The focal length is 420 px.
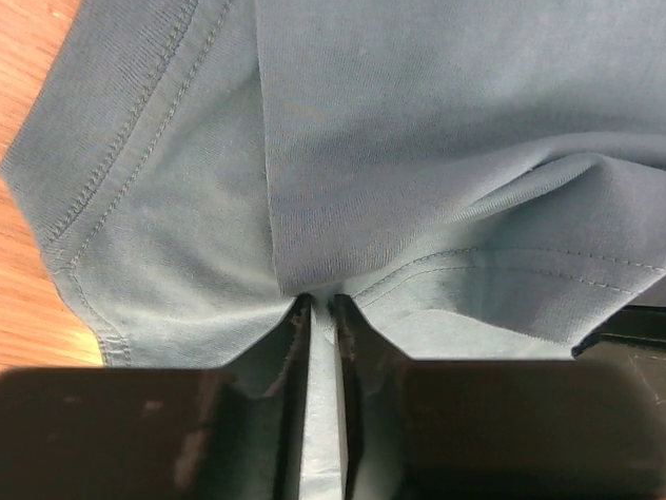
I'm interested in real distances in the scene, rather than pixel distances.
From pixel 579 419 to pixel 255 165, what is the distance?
108 millimetres

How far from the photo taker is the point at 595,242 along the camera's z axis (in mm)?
105

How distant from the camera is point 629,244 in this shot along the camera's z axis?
10.1 cm

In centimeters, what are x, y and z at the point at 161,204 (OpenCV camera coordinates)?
(-5.2, -1.4, 12.5)

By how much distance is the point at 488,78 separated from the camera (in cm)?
11.9

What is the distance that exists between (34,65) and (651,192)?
0.521ft

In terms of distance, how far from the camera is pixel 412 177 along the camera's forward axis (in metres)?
0.122

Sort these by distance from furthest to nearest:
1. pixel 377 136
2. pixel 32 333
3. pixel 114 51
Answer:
pixel 32 333
pixel 377 136
pixel 114 51

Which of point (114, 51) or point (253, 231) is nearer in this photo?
point (114, 51)

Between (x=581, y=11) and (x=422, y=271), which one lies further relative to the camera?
(x=422, y=271)

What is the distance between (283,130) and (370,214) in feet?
0.113

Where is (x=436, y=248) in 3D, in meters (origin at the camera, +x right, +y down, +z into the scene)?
(0.037, -0.001, 0.147)

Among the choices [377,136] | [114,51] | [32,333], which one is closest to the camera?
[114,51]

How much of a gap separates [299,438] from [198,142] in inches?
3.28

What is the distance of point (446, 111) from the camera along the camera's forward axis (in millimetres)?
123

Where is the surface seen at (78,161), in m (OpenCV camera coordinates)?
(-0.071, -0.024, 0.114)

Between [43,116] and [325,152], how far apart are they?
0.075 m

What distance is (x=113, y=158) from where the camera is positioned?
115 millimetres

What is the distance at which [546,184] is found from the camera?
0.373ft

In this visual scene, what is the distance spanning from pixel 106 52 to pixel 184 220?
50 millimetres

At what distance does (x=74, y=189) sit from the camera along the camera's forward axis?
4.64 inches

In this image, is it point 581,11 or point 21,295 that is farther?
point 21,295

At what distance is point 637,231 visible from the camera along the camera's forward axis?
101 mm
